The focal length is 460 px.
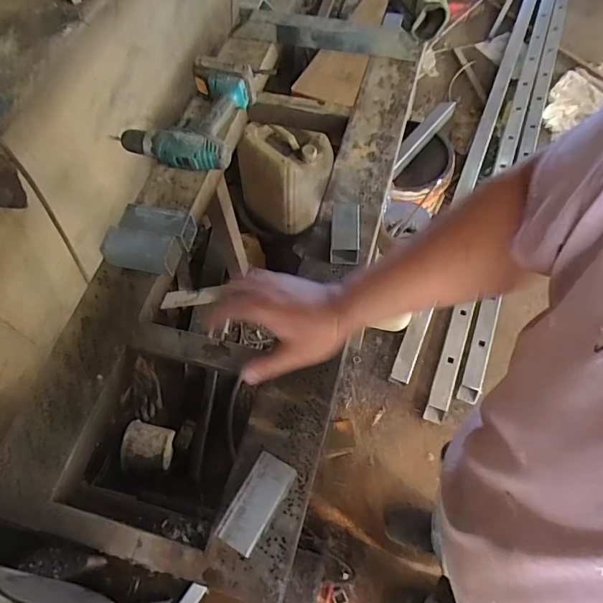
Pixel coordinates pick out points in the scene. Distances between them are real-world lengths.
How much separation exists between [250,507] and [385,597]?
89.3 centimetres

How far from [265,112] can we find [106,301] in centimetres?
45.3

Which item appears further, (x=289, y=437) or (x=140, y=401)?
(x=140, y=401)

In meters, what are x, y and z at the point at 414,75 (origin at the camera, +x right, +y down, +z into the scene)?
(0.207, -0.414, 0.847)

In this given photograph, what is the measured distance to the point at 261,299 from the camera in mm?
476

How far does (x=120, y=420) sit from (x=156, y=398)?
0.118 metres

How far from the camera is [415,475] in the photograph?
1.326 m

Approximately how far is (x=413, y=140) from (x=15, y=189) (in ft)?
3.278

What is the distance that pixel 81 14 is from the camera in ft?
3.353

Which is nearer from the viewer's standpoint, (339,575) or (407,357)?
(339,575)

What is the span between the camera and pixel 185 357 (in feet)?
2.069

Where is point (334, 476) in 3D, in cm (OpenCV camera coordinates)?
(9.2, 49.1, 130.2)

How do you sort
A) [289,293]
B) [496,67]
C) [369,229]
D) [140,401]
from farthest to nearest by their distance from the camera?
[496,67] > [140,401] > [369,229] > [289,293]

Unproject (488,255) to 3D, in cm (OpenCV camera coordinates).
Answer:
(18.0, -4.5, 44.7)

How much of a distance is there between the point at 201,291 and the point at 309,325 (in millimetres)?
1030

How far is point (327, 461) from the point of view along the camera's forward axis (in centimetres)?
131.0

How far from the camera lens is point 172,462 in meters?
1.312

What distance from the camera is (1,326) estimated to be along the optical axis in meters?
1.172

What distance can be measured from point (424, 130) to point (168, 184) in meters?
0.849

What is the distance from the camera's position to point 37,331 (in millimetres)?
1283

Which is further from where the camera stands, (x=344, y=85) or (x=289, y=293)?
(x=344, y=85)

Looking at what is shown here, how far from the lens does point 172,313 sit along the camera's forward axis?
1.511 metres

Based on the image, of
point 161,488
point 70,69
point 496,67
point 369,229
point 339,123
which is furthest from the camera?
point 496,67
